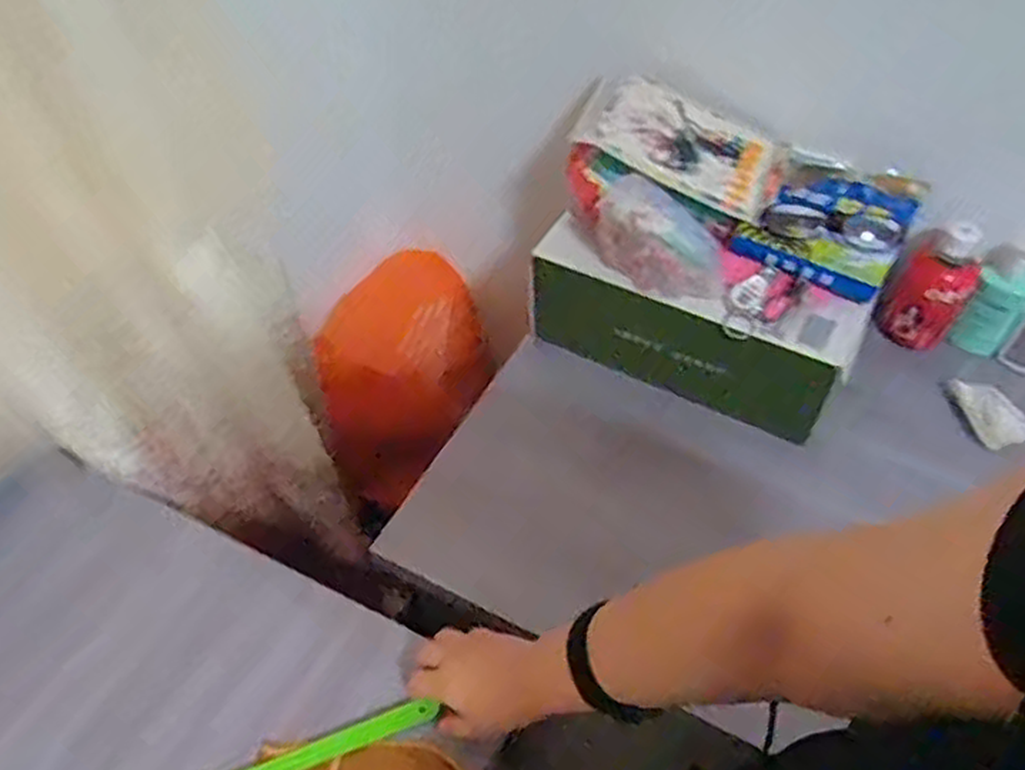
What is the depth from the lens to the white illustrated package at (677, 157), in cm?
80.5
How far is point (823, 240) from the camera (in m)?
0.756
